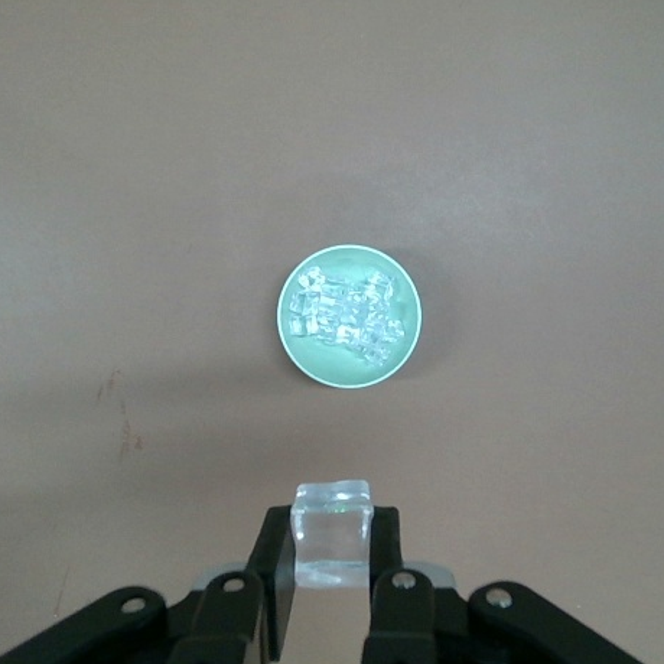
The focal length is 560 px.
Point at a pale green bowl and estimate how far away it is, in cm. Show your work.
Position in the image: (334, 367)
Opposite edges: (277, 316), (420, 316)
Apparent span = 420 - 277 = 143 px
Physical span: about 13.6 cm
Depth = focal length * physical span / apparent span = 560 * 13.6 / 143 = 53.3 cm
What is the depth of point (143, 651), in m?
0.10
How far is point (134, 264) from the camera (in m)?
0.57
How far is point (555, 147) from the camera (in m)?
0.56
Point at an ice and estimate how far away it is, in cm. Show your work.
Position in the image: (331, 513)
Opposite edges: (332, 482), (332, 586)
Apparent span = 586 - 482 = 104 px
Physical span: about 2.8 cm
Depth = focal length * physical span / apparent span = 560 * 2.8 / 104 = 15.1 cm
